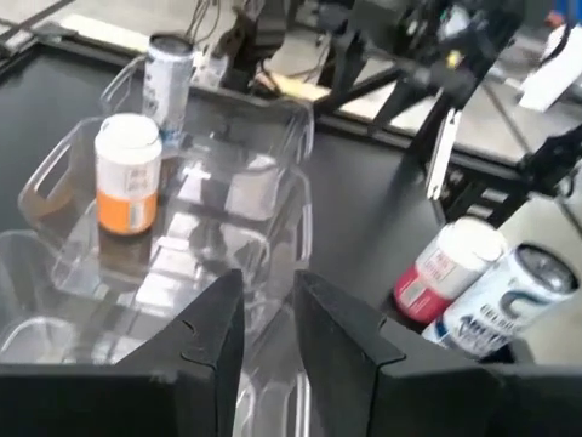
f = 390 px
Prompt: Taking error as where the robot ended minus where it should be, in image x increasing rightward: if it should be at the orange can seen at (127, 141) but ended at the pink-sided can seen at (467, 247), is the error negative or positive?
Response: positive

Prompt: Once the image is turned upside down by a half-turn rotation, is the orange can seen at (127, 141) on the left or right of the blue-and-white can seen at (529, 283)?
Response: right

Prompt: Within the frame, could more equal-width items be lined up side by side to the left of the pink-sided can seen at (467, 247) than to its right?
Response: yes

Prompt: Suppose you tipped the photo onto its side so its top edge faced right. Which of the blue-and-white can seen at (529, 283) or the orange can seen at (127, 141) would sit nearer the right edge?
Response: the orange can

